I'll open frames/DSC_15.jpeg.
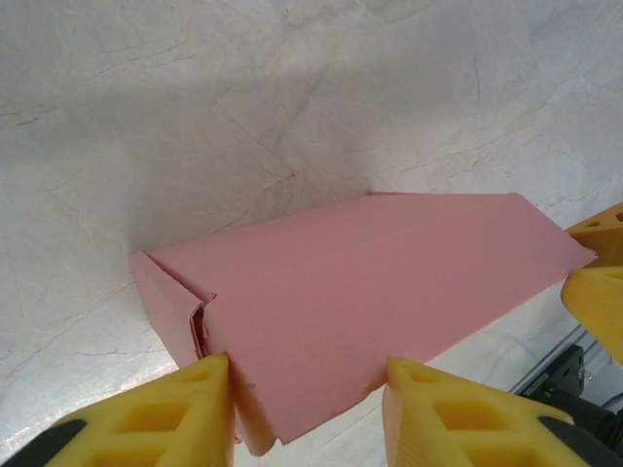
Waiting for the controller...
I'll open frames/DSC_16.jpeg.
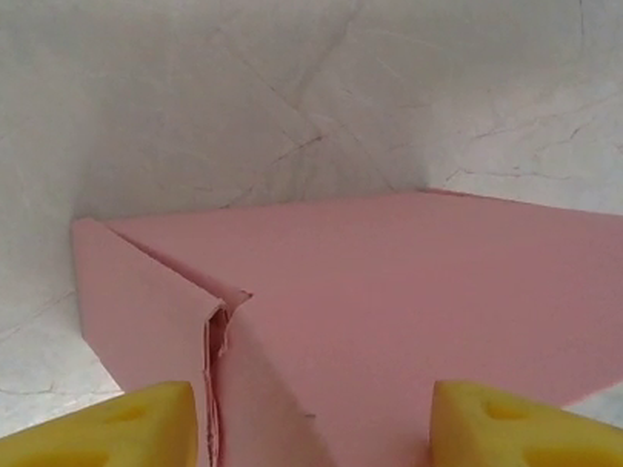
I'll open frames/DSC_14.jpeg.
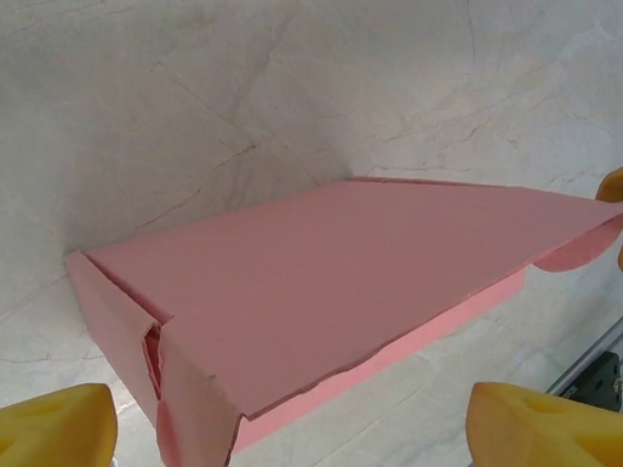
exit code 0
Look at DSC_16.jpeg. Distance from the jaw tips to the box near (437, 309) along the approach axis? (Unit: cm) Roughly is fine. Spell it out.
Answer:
Four centimetres
